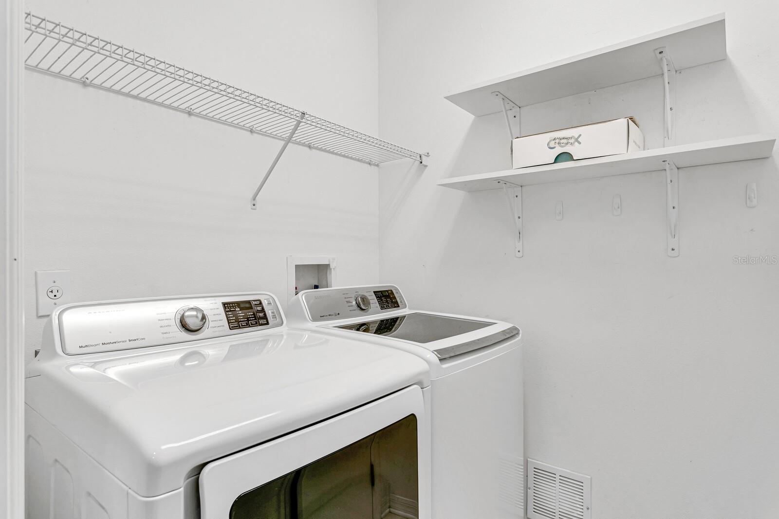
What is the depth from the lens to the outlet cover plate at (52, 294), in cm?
111.3
